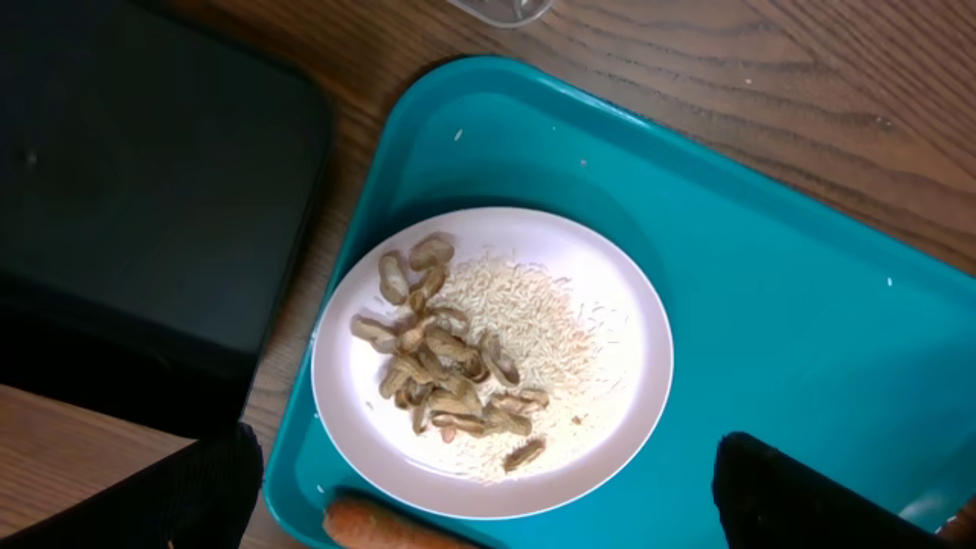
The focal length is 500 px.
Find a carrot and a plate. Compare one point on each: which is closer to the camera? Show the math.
Carrot: at (363, 525), depth ≈ 29.3 cm
Plate: at (529, 237), depth ≈ 24.5 cm
Compare the depths: 24.5 < 29.3
Answer: plate
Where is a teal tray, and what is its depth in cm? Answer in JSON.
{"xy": [821, 314], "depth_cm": 27.4}
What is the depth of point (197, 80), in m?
0.215
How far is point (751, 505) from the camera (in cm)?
8.3
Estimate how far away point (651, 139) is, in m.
0.233
